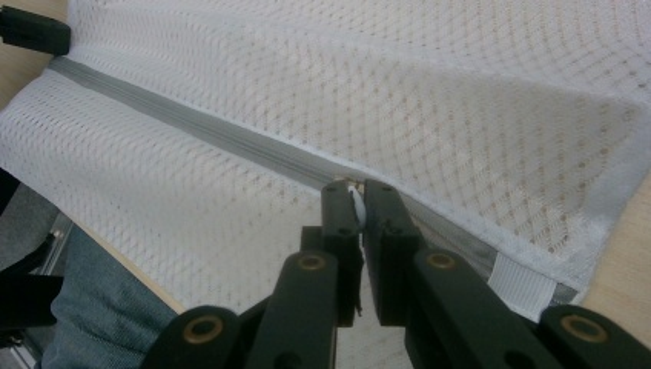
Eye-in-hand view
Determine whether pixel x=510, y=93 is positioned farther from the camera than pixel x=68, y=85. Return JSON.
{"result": false}

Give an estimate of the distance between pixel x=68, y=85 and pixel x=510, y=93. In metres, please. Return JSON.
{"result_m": 0.312}

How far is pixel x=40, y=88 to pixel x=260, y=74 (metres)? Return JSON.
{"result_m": 0.203}

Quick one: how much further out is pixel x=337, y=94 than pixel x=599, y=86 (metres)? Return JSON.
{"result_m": 0.045}

